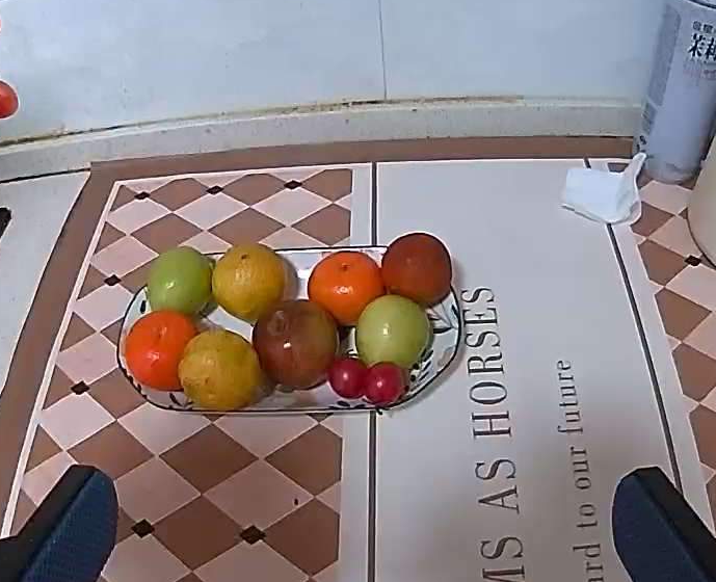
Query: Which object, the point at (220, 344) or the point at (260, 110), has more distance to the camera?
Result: the point at (260, 110)
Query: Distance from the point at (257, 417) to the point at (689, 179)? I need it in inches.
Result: about 19.3in
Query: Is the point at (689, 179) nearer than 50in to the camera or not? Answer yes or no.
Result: yes
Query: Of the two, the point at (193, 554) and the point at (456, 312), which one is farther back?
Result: the point at (456, 312)
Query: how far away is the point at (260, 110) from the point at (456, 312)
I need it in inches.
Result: about 12.7in
